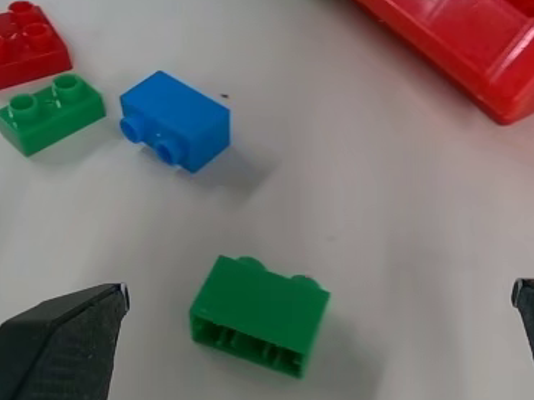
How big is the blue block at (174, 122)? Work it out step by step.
Physical span: about 3.9 cm
Edge pixels: (122, 93), (222, 150)
Apparent span = sqrt((222 - 122)^2 + (150 - 93)^2) = 115 px
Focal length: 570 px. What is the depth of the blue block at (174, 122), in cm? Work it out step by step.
Depth = focal length * physical span / apparent span = 570 * 3.9 / 115 = 19.3 cm
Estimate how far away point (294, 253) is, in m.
0.183
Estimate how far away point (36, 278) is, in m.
0.172
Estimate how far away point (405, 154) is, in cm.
21.4
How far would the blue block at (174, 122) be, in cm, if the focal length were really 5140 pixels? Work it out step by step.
Depth = focal length * physical span / apparent span = 5140 * 3.9 / 115 = 174.3 cm
